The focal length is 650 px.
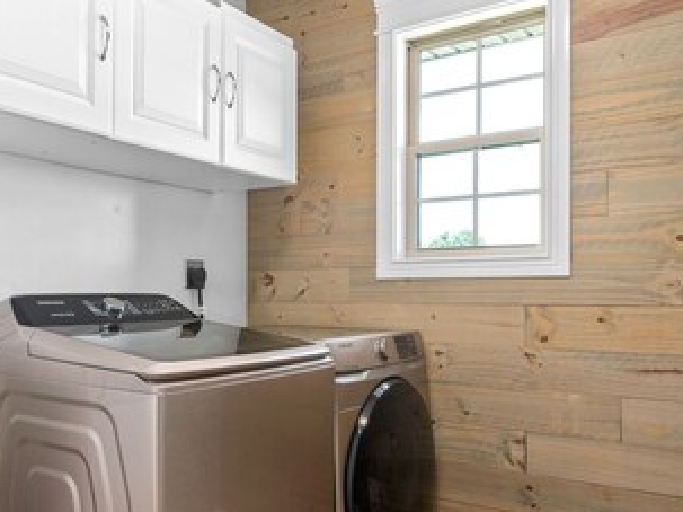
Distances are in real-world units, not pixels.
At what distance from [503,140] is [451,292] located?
60 cm

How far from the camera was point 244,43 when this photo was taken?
2515mm

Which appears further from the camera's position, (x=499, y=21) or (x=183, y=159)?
(x=499, y=21)

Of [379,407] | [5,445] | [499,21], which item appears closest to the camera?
[5,445]

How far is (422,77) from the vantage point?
2.78 metres

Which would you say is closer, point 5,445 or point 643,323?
point 5,445

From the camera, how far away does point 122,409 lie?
1.30 m

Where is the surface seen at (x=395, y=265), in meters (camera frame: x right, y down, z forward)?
(0.21, 0.04, 2.64)

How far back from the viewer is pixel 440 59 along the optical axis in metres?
2.75

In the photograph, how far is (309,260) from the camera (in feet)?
9.37

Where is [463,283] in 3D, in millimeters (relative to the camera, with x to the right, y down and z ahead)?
(448, 107, 2517)

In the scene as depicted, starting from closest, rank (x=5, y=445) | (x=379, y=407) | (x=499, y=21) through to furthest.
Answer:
(x=5, y=445) → (x=379, y=407) → (x=499, y=21)

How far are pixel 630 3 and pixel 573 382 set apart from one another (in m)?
1.27

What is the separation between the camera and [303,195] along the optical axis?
9.48ft

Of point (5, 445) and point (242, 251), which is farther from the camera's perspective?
point (242, 251)

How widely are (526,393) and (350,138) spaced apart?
4.04ft

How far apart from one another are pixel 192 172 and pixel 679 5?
171 cm

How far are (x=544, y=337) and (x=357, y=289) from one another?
76 cm

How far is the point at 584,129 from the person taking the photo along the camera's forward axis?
234 cm

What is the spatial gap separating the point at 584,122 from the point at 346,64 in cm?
100

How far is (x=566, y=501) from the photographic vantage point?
7.45 feet

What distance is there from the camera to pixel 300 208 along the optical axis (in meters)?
2.89

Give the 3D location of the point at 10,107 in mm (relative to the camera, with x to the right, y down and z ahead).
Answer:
(-851, -380, 1611)
